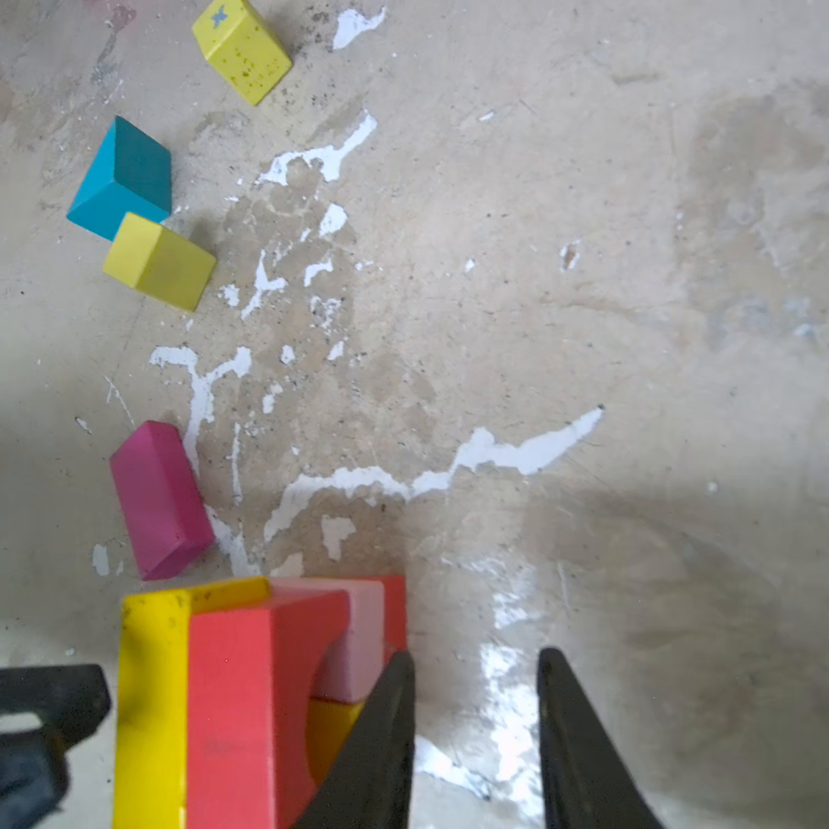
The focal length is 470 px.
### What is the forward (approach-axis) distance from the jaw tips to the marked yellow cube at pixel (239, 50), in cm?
I'd say 21.2 cm.

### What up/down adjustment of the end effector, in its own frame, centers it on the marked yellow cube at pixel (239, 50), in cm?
Move 13.2 cm up.

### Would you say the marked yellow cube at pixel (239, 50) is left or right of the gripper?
I'm going with left.

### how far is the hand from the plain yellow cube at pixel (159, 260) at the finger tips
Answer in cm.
Close to 21.8 cm.

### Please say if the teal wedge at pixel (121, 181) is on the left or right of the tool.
Left, as far as I can tell.

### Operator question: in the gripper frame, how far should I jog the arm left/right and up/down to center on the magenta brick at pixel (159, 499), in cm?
It's 13.0 cm left and 3.3 cm down.

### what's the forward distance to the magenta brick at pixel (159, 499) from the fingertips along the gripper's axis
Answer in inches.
Roughly 4.0 in.

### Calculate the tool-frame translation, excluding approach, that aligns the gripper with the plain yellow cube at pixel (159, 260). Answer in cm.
It's 14.0 cm left and 5.0 cm up.

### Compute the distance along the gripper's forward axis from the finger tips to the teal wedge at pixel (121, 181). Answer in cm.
20.0 cm forward.

